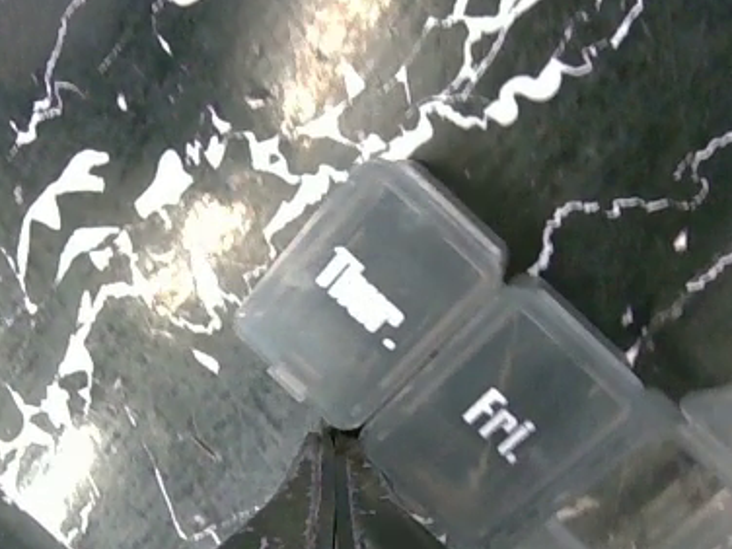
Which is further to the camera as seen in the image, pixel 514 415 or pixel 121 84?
pixel 121 84

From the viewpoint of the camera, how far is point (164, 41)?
0.470 ft

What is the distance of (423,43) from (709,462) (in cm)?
8.4

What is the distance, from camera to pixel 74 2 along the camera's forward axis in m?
0.147

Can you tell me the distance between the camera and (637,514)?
0.395ft

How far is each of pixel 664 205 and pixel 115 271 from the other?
0.104 meters

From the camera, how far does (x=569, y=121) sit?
5.03 inches

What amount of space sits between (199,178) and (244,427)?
51 mm

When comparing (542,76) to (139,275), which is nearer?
(542,76)

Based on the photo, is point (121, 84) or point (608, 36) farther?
point (121, 84)

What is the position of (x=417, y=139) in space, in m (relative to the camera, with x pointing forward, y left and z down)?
(0.135, -0.009, -0.023)

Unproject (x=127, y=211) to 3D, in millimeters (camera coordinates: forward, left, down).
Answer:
(152, 47, -12)

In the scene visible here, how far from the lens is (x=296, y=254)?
0.399ft

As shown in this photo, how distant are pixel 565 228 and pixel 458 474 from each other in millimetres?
45

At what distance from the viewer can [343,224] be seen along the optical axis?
11.9 centimetres

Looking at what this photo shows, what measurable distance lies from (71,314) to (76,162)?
3.2 centimetres

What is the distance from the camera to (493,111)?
0.131 meters

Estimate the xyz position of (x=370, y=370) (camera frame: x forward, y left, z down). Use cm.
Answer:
(12.1, -0.1, 1.5)

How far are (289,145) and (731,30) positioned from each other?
0.241 ft

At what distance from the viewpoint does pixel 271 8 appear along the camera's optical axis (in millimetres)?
137

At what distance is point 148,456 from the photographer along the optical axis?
0.530 ft
